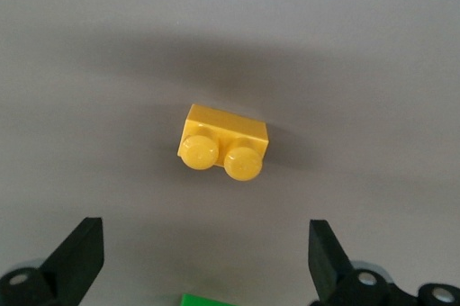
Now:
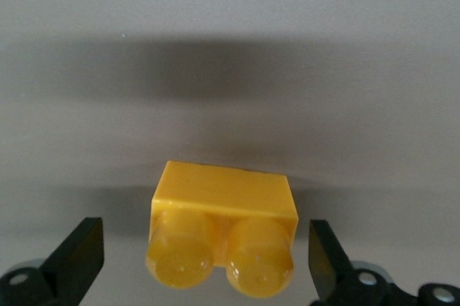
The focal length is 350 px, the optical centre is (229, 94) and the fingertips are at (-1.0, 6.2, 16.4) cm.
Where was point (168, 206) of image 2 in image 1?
[194, 124]
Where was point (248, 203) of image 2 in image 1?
[240, 131]
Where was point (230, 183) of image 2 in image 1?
[230, 120]
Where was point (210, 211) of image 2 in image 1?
[218, 130]
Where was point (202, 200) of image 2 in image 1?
[213, 124]
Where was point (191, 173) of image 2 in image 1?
[207, 111]
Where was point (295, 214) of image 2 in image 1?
[267, 140]
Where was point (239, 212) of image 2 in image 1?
[234, 134]
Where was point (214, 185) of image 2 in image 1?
[221, 119]
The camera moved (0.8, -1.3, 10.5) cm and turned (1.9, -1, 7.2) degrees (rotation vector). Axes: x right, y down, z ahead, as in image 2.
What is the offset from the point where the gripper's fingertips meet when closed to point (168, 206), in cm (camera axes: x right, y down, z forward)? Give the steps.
In image 1: (194, 124)
Lens distortion: small
Without the rotation = (194, 124) rotated by (-1.9, 1, -7.2) degrees = (205, 139)
Shift in y = 139 - 206 = -67 px
Pixels from centre = 139 - 94 = 45 px
Depth = (focal length * move down - pixels from centre * move ahead) / shift = (350 * (-1.3) - 45 * 10.5) / (-67) = (-455 - 472.5) / (-67) = -927.5 / (-67) = 13.8 cm
Right of the camera = (x - centre x) * depth / focal length = (168 - 229) * 13.8 / 350 = -2.4 cm
Down from the camera = (y - centre y) * depth / focal length = (206 - 94) * 13.8 / 350 = 4.4 cm
From the fingertips = (right, down, depth) - fingertips = (-2.4, 4.4, 13.8) - (-1.0, 6.2, 16.4) = (-1.4, -1.8, -2.6) cm
Would the fingertips close on that exact spot? no
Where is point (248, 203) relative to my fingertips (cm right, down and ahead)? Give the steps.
In image 1: (240, 131)
Lens distortion: small
Without the rotation = (240, 131) rotated by (-1.9, 1, -7.2) degrees = (251, 141)
Shift in y = 141 - 203 = -62 px
Pixels from centre = 141 - 94 = 47 px
Depth = (focal length * move down - pixels from centre * move ahead) / shift = (350 * (-1.3) - 47 * 10.5) / (-62) = (-455 - 493.5) / (-62) = -948.5 / (-62) = 15.3 cm
Right of the camera = (x - centre x) * depth / focal length = (248 - 229) * 15.3 / 350 = 0.8 cm
Down from the camera = (y - centre y) * depth / focal length = (203 - 94) * 15.3 / 350 = 4.8 cm
From the fingertips = (right, down, depth) - fingertips = (0.8, 4.8, 15.3) - (-1.0, 6.2, 16.4) = (1.8, -1.4, -1.1) cm
Would the fingertips close on that exact spot? maybe
